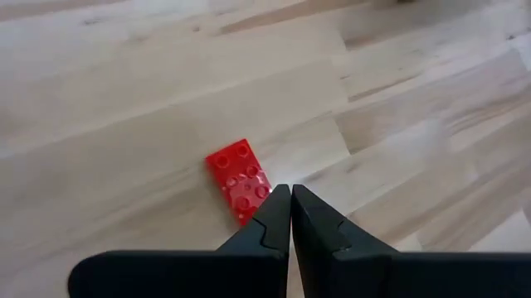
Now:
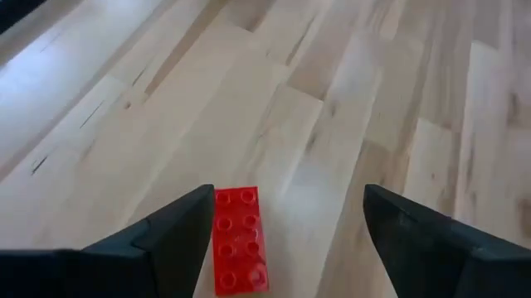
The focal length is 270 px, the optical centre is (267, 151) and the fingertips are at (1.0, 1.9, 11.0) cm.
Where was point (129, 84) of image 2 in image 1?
[213, 13]
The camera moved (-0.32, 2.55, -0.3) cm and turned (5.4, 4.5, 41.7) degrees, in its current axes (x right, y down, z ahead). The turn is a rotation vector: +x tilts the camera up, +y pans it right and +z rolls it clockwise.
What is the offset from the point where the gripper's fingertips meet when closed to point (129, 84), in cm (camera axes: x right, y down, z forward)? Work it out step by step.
Same point in image 1: (213, 13)
Lens distortion: small
Without the rotation = (213, 13) rotated by (-5.4, -4.5, -41.7) degrees = (125, 115)
Parallax in y = 115 - 84 = 31 px
Pixels from centre = 115 - 151 = -36 px
Depth = (focal length * move down - pixels from centre * move ahead) / parallax = (270 * 2.55 - (-36) * (-0.3)) / 31 = (688.5 - 10.8) / 31 = 677.7 / 31 = 21.9 cm
Right of the camera = (x - centre x) * depth / focal length = (129 - 267) * 21.9 / 270 = -11.2 cm
Down from the camera = (y - centre y) * depth / focal length = (84 - 151) * 21.9 / 270 = -5.4 cm
Offset = (right, down, depth) - fingertips = (-11.2, -5.4, 21.9) - (1.0, 1.9, 11.0) = (-12.2, -7.3, 10.9) cm
Would closing now pinch that exact spot? no
